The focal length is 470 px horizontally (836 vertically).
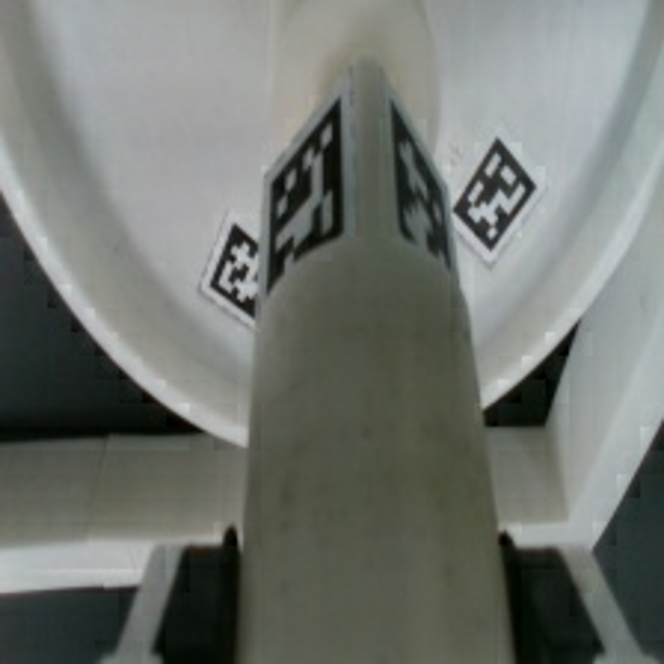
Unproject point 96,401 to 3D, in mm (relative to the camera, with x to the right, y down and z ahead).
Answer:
(-100, 18, 196)

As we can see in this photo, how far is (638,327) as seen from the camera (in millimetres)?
163

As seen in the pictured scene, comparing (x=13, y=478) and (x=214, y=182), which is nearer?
(x=214, y=182)

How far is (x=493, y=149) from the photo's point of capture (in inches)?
6.12

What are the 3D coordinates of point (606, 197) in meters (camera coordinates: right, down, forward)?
(0.091, -0.025, 0.158)

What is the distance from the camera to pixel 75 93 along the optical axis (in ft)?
0.450

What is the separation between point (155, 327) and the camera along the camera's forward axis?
0.170 m

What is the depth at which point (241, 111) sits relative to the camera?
0.143 meters

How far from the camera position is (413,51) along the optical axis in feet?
0.413

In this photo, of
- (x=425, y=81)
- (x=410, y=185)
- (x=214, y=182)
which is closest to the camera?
(x=410, y=185)

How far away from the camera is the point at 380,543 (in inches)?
2.43

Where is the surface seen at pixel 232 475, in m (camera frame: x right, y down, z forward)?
(-0.044, 0.035, 0.198)

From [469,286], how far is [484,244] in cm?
1.2

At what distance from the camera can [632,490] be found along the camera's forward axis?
0.251 m

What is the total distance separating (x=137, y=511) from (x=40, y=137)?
0.297ft

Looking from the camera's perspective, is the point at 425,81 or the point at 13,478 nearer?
the point at 425,81

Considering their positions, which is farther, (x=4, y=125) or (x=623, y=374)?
(x=623, y=374)

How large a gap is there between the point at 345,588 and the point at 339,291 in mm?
30

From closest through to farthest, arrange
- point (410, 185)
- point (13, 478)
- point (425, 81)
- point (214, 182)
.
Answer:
point (410, 185), point (425, 81), point (214, 182), point (13, 478)

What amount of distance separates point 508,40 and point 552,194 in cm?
4.1

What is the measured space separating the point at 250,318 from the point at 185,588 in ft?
0.340

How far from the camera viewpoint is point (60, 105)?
138 millimetres
